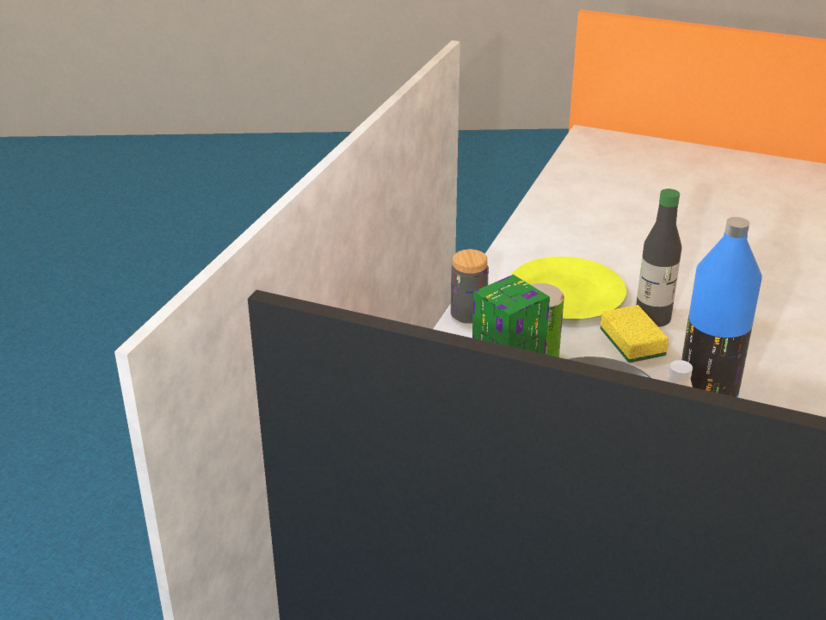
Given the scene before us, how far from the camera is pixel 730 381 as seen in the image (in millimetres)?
1565

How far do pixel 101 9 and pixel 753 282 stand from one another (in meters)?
3.492

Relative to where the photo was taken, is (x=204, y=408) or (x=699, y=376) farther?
(x=204, y=408)

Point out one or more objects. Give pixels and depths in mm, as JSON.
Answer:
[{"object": "bottle", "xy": [723, 312], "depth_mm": 1500}, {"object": "plate", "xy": [577, 284], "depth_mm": 1922}]

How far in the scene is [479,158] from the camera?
441.9cm

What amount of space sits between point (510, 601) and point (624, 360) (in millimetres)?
568

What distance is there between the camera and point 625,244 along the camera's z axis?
2047 millimetres

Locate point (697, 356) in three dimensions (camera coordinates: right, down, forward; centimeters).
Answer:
(40.0, 6.6, 155.7)

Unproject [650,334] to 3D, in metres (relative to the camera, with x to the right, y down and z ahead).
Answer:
(0.373, 0.039, 1.741)

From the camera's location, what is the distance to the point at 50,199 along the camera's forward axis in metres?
4.137

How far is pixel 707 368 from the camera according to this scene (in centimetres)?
155.5

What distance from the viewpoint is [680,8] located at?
439.4 cm

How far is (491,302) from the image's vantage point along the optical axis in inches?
57.38

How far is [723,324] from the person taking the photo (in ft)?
4.953

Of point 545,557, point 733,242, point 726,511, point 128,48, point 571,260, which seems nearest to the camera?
point 726,511

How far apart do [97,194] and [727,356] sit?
3.135m

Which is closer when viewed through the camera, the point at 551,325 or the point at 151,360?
the point at 151,360

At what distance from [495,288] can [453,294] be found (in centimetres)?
32.6
